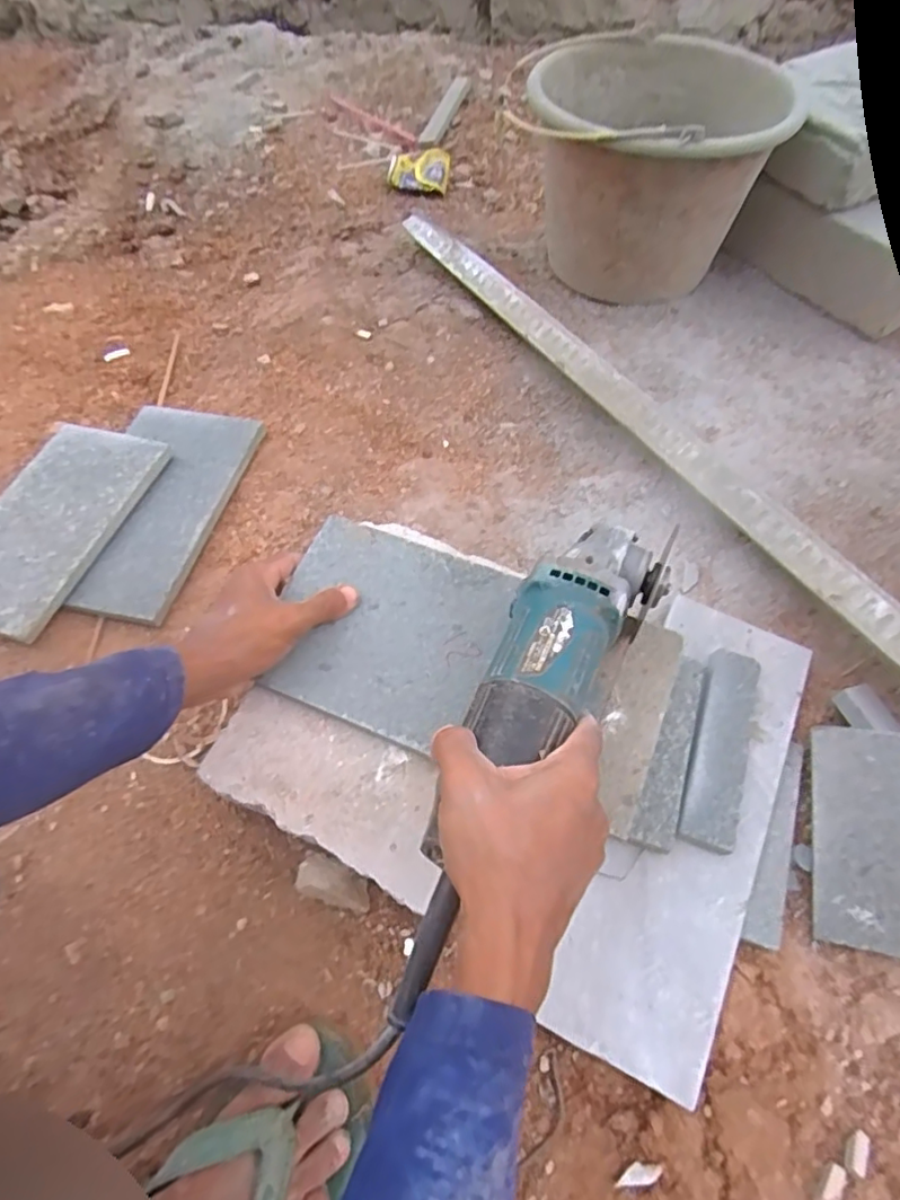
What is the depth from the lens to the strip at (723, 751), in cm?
48.1
